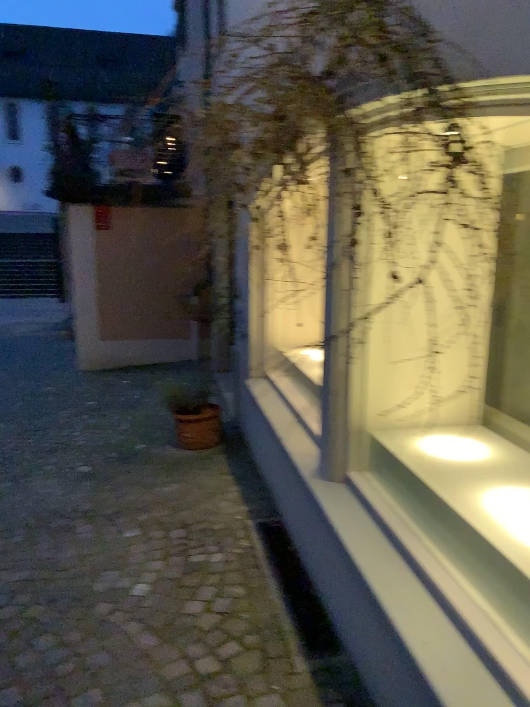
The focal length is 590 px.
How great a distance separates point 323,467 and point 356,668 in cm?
72

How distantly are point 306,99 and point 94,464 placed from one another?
3.26 metres

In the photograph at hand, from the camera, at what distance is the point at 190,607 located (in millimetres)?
2305

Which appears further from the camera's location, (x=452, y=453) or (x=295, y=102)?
(x=452, y=453)

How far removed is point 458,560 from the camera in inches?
62.7

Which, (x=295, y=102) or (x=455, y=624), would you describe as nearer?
(x=455, y=624)

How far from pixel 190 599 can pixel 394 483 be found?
1.00 metres

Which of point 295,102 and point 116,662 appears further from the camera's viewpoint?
point 116,662

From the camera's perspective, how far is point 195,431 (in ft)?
14.0

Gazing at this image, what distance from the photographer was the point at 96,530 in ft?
10.1

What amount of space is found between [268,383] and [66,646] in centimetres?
181

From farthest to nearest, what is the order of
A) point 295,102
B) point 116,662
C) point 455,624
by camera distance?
point 116,662
point 295,102
point 455,624

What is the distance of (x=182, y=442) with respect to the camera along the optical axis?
4.30 meters

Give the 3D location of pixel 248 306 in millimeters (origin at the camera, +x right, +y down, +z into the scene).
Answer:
(-101, -256, 3830)

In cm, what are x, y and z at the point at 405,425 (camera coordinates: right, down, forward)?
(56, 32, 232)

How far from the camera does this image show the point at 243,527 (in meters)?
2.99

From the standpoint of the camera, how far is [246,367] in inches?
157

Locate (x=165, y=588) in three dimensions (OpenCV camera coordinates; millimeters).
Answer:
(-411, 1015, 2453)

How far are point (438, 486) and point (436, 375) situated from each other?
2.16 ft

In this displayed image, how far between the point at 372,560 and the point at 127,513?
1.86 meters

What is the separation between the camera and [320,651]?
6.59ft

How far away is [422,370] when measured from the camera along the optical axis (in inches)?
91.1

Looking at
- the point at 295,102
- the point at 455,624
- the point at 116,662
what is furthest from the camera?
the point at 116,662
